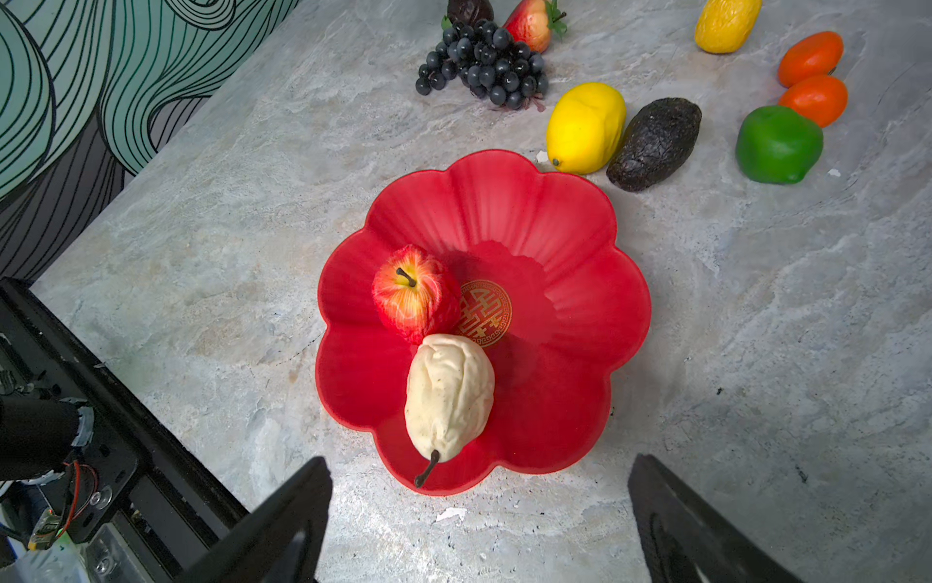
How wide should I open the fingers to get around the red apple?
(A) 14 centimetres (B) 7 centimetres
B
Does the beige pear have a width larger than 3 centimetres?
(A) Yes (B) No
A
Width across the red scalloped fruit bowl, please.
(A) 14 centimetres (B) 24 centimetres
B
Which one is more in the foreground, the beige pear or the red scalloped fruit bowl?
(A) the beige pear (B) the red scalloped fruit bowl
A
